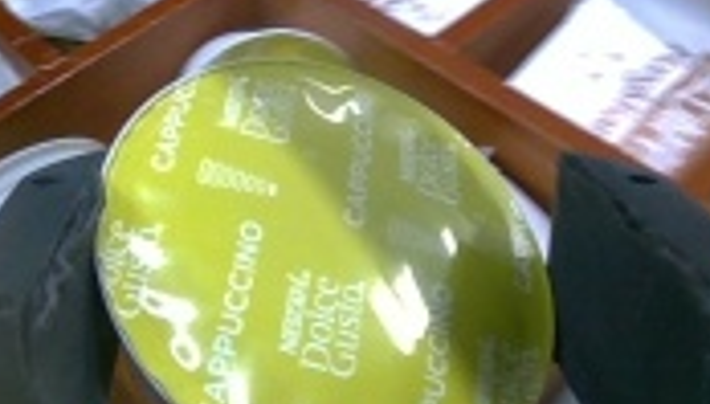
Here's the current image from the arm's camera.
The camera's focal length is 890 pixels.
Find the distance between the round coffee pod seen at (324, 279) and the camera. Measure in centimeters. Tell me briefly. Around 8.4cm.
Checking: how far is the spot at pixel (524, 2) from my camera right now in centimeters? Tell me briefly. Around 21.8cm.
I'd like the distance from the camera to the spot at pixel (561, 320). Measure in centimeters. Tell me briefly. Around 9.8cm.
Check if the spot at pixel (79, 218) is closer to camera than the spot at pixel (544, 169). yes
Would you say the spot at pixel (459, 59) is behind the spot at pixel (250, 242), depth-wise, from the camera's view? yes
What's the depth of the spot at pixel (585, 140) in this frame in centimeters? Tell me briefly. The camera is 18.6cm from the spot at pixel (585, 140).
